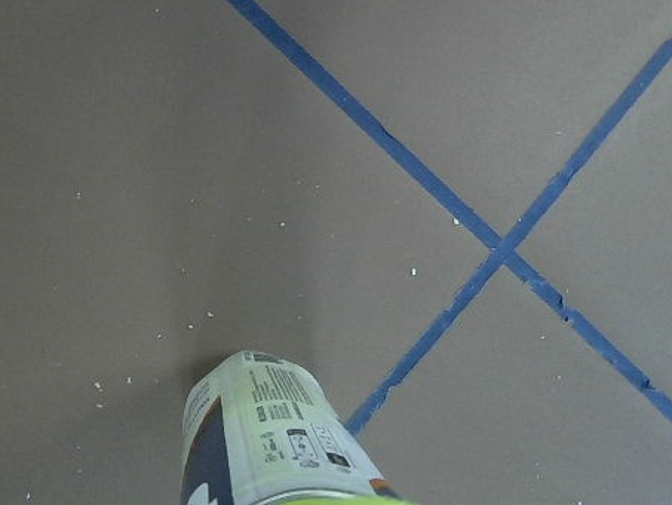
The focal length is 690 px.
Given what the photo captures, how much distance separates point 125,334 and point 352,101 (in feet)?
0.575

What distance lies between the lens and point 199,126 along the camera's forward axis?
365mm

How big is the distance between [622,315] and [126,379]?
28.7 centimetres

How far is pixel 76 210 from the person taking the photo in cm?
35.5

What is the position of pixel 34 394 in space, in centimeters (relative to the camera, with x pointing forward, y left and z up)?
(35.5, 15.8, -7.5)

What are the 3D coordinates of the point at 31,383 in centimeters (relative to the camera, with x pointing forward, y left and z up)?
(35.4, 16.0, -6.9)

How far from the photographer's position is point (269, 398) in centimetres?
26.5

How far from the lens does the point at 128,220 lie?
1.181ft

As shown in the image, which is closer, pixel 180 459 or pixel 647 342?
pixel 180 459

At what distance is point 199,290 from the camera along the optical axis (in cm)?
36.8

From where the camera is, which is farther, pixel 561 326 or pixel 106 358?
pixel 561 326

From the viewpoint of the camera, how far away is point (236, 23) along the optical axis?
0.366m

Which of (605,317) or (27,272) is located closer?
(27,272)

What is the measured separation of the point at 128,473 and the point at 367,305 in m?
0.159

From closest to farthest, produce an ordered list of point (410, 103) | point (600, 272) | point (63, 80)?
point (63, 80)
point (410, 103)
point (600, 272)

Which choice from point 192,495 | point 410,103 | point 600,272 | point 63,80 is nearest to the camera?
point 192,495

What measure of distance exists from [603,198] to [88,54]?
0.296 m

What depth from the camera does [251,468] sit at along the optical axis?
0.666 feet

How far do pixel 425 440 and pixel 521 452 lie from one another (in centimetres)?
6.0

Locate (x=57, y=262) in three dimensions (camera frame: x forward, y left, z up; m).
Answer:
(0.354, 0.145, -0.005)

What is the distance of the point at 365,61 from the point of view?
378 millimetres

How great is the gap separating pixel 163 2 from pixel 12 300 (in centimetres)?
17.4

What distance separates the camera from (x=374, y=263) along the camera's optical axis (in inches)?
15.15
